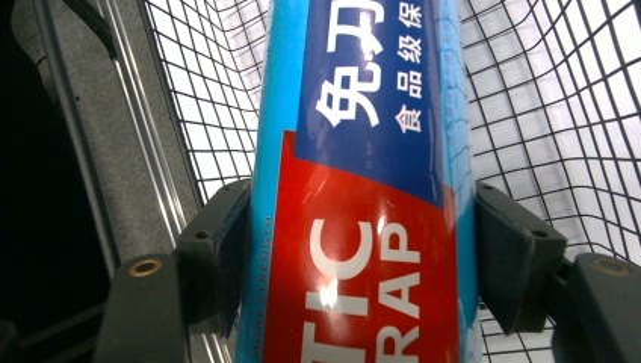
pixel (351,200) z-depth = 2.5 in.
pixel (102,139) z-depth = 43.4 in.
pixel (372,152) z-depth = 2.6 in.
